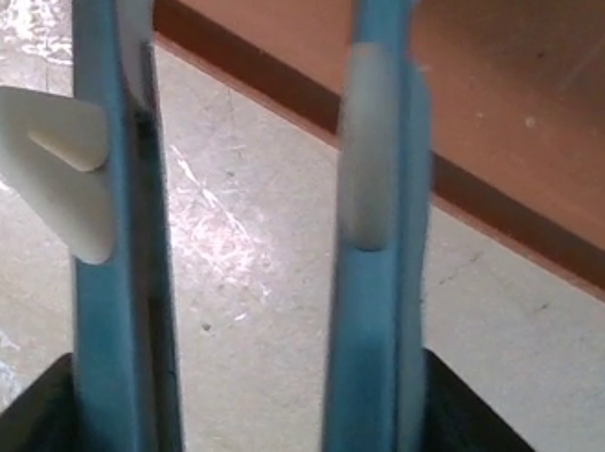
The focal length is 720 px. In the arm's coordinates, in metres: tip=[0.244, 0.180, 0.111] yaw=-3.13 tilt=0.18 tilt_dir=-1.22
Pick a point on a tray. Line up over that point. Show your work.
Tray: at (602, 72)
Where the gripper would land: (269, 141)
Gap right in the image ≈ 0.082 m
Gap up in the image ≈ 0.020 m
Image right, in the arm's axes = (cos(yaw), sin(yaw)) = (cos(-3.13), sin(-3.13)) = (-1.000, -0.012)
Image up, in the arm's axes = (-sin(yaw), cos(yaw)) = (0.012, -1.000)
Move = gap right × image right + gap up × image up = 0.082 × (-1.000, -0.012) + 0.020 × (0.012, -1.000) = (-0.082, -0.021) m
New position = tip + move = (0.244, 0.180) + (-0.082, -0.021) = (0.162, 0.159) m
Distance to move = √((-0.082)² + (-0.021)²) = 0.085 m
Lined up to begin with (within 0.02 m)? 0.085 ≥ 0.02, so no
